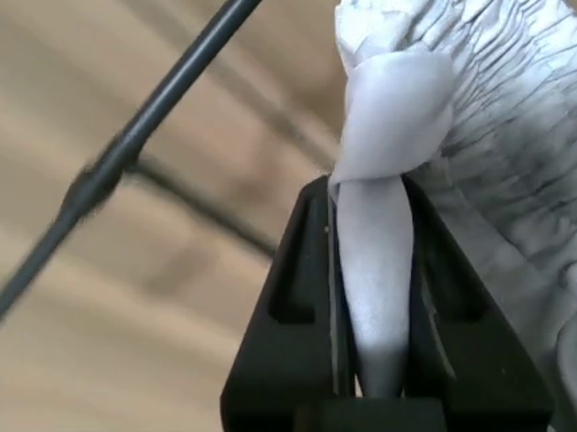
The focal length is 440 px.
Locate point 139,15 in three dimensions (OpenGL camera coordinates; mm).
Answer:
(-194, 265, -588)

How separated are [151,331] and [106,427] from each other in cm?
26.2

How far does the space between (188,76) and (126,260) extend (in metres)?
0.46

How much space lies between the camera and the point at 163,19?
1.957ft

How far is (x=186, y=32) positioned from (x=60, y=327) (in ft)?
1.81

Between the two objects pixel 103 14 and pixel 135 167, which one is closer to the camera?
pixel 135 167

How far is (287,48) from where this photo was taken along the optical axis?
0.68 metres

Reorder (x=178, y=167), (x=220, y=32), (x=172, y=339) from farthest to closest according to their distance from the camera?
(x=172, y=339)
(x=178, y=167)
(x=220, y=32)

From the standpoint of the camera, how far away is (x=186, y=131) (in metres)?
0.70

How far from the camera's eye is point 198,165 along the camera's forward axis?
737 millimetres

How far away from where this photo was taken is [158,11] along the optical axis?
590mm

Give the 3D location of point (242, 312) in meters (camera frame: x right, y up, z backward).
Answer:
(-0.090, -0.194, -0.899)

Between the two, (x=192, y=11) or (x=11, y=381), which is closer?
(x=192, y=11)

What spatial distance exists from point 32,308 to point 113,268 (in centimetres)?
15.8

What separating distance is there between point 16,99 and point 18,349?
0.45 meters

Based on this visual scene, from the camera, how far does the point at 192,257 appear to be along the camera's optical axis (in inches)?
32.39

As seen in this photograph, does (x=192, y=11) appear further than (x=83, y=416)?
No

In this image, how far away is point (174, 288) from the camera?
81.3 centimetres

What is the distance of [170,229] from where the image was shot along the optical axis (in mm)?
789

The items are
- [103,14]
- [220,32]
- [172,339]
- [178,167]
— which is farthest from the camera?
[172,339]

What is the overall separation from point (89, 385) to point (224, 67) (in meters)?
0.65

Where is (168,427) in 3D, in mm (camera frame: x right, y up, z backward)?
(-267, -472, -1004)

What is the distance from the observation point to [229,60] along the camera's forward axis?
626 mm
